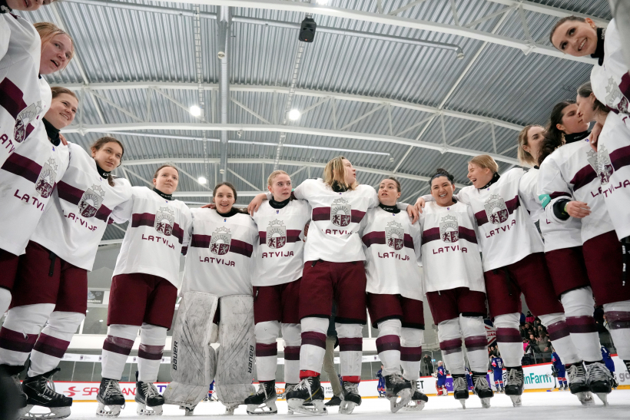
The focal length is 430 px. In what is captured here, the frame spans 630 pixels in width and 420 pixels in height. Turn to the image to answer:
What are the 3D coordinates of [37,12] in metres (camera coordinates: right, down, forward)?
(-4.90, -3.49, 7.55)

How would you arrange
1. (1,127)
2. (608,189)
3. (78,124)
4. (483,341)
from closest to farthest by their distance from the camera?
(1,127), (608,189), (483,341), (78,124)

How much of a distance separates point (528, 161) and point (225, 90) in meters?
7.25

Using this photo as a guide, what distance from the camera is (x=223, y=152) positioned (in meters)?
11.8

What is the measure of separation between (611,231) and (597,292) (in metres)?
0.32

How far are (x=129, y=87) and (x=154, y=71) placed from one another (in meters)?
0.65

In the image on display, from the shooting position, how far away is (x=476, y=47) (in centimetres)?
855

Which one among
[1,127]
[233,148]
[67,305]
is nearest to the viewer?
[1,127]

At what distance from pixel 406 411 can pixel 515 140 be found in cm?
1067

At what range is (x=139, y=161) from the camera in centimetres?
1229

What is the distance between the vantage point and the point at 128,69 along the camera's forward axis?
9.05 m

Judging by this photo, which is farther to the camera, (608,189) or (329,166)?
(329,166)

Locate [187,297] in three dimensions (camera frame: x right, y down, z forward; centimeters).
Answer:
(-98, 67, 329)

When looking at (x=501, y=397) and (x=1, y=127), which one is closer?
(x=1, y=127)

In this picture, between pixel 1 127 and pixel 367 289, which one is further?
pixel 367 289

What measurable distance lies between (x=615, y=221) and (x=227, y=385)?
2.59m

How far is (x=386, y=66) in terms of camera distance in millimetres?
9023

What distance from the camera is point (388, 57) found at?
8750mm

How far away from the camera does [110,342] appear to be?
2887mm

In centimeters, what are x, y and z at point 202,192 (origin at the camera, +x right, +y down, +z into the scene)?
(-373, -58, 1415)

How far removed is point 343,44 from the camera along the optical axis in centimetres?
830

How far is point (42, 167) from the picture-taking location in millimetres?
2311

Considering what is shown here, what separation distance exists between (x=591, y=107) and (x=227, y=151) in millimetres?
10340
